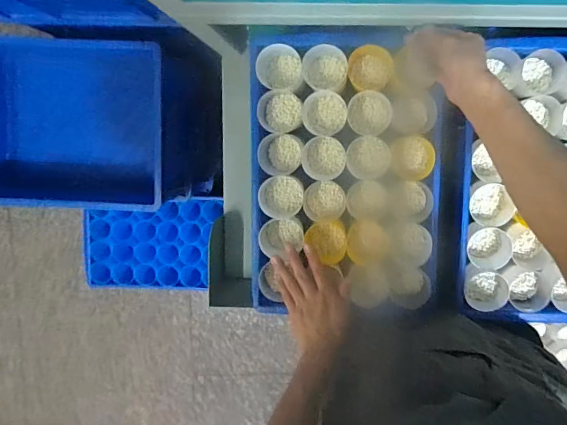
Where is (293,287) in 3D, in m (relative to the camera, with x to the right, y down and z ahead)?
(0.018, 0.107, 0.585)

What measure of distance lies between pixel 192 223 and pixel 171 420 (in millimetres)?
846

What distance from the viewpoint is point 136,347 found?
4.912ft

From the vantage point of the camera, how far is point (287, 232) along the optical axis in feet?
2.048

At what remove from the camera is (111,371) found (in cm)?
156.2

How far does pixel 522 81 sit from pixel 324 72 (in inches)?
11.15

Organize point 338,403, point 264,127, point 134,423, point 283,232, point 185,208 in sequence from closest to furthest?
point 338,403, point 264,127, point 283,232, point 185,208, point 134,423

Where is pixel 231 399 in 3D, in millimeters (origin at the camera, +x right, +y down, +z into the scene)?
(-175, 669, 1529)

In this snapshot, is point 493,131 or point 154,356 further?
point 154,356

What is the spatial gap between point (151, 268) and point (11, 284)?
64.2cm

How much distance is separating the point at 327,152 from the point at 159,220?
27.94 inches

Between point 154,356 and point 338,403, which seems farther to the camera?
point 154,356

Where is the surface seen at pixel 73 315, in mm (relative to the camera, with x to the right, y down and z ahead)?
(-716, 353, 1531)

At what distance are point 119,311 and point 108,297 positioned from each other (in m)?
0.059

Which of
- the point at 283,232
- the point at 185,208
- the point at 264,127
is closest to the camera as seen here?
the point at 264,127

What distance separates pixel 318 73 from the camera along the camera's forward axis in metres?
0.571

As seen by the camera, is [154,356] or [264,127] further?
[154,356]

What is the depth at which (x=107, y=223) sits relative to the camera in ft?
3.826

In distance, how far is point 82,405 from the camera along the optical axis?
5.395 feet

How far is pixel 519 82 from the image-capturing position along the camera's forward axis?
1.681 feet

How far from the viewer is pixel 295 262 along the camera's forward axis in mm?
585

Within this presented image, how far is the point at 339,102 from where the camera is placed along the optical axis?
1.879 ft

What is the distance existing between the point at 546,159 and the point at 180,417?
157.2 centimetres
